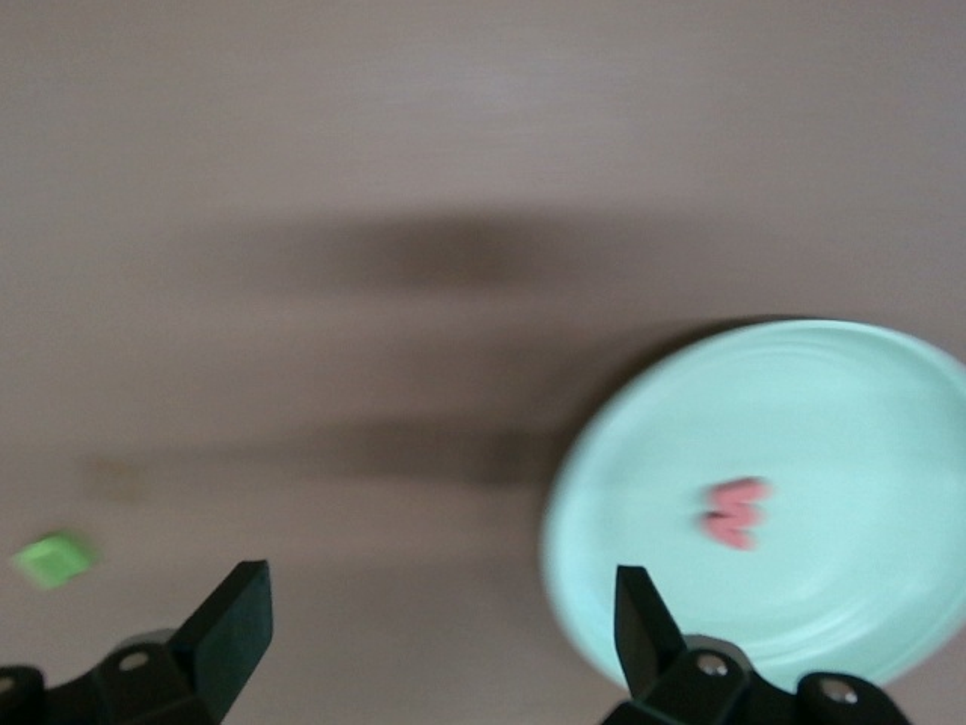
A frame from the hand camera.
The lateral move that lines the hand up with the blue plate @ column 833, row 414 is 0.165 meters to the right.
The along-axis distance from the fingertips to the blue plate works out to 0.094 meters.
Judging by the wrist camera, the tool tip reaches alignment with the blue plate by moving up.
